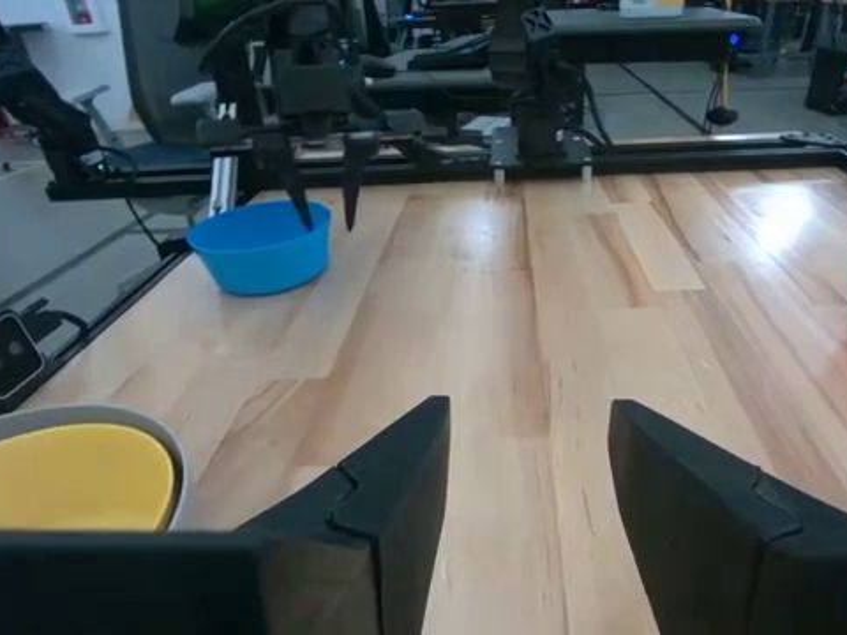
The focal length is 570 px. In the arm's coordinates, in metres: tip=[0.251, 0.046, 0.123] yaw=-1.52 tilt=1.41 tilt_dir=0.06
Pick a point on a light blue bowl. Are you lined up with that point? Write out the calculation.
Light blue bowl: at (263, 254)
Where the gripper would land if it went straight down: below the image
Error right in the image ≈ -0.195 m
Error up in the image ≈ 0.335 m
Image right, in the arm's axes = (cos(yaw), sin(yaw)) = (cos(-1.52), sin(-1.52)) = (0.051, -0.999)
Image up, in the arm's axes = (-sin(yaw), cos(yaw)) = (0.999, 0.051)
Move = error right · image right + error up · image up = -0.195 · (0.051, -0.999) + 0.335 · (0.999, 0.051) = (0.325, 0.212) m
New position = tip + move = (0.251, 0.046) + (0.325, 0.212) = (0.576, 0.258) m
Distance to move = √(0.325² + 0.212²) = 0.388 m
Lined up (within 0.02 m)? 0.388 ≥ 0.02, so no
